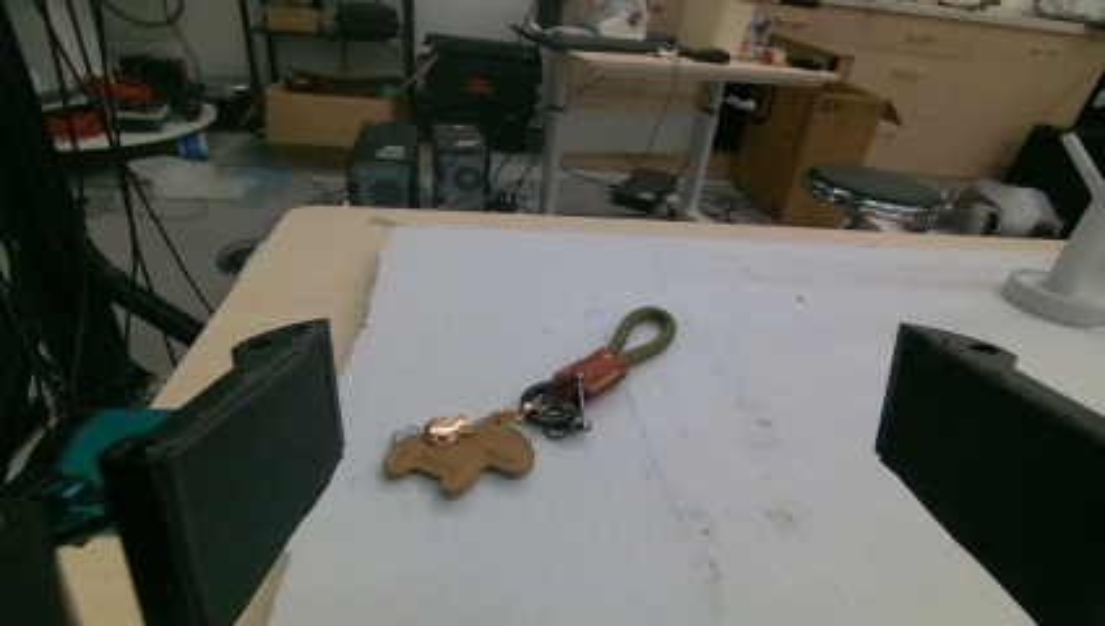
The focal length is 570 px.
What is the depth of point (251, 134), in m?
2.639
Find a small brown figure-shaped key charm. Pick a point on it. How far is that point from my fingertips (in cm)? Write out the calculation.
Where the fingertips would meet: pixel (601, 350), depth ≈ 11.4 cm
Small brown figure-shaped key charm: pixel (457, 449), depth ≈ 22.8 cm
Forward = object depth - fingertip depth = 22.8 - 11.4 = 11.4 cm
Right of the fingertips ≈ -4.8 cm
Down from the fingertips ≈ 4.8 cm
Distance = sqrt(forward^2 + right^2 + down^2) = sqrt(11.4^2 + (-4.8)^2 + 4.8^2) = 13.3 cm
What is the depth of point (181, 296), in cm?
146.7
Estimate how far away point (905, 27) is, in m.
2.431
